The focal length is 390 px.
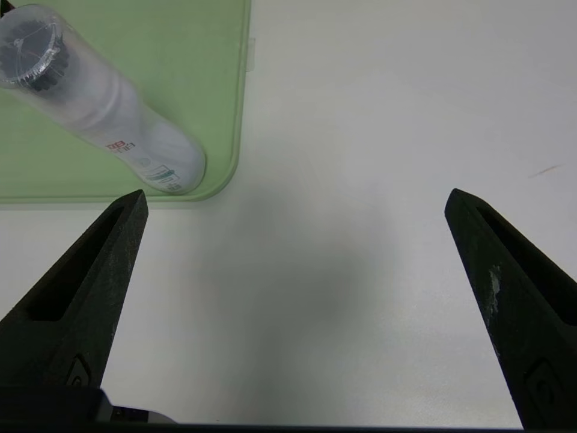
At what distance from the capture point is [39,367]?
60 millimetres

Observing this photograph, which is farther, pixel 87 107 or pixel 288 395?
pixel 288 395

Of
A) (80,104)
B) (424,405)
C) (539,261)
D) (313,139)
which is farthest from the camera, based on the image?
(313,139)

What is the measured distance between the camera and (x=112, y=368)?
264 mm

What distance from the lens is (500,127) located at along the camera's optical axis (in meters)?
0.256

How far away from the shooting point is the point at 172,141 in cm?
23.2

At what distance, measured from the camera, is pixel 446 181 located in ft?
0.832

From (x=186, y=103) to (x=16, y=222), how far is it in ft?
0.569

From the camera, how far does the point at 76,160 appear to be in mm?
308

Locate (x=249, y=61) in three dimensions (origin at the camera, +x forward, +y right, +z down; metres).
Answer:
(0.301, -0.030, -0.120)

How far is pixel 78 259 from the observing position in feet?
0.280

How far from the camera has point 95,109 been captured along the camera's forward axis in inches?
6.77

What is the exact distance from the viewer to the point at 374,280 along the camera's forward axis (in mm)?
247

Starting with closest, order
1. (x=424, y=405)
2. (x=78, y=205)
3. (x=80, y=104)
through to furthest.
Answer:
(x=80, y=104) → (x=424, y=405) → (x=78, y=205)

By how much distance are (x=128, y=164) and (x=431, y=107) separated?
198 mm

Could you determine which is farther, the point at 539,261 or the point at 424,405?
the point at 424,405

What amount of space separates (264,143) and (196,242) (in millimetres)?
86

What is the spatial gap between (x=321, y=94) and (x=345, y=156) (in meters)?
0.051

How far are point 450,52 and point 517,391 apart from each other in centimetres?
24.8

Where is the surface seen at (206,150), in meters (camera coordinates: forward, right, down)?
(0.289, -0.062, -0.050)

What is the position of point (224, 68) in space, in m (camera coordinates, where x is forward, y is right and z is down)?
(0.302, -0.050, -0.115)

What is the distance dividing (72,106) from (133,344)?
0.172 m

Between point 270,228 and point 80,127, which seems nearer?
point 80,127
